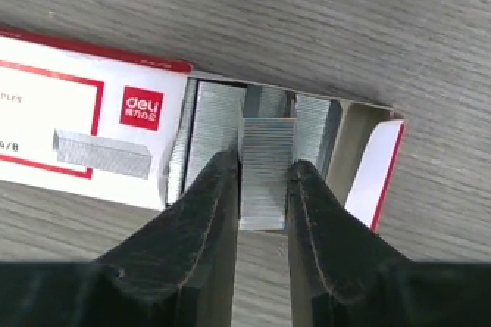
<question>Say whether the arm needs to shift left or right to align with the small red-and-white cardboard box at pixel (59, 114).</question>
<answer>left</answer>
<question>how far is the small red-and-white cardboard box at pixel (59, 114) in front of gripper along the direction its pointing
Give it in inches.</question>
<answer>0.4</answer>
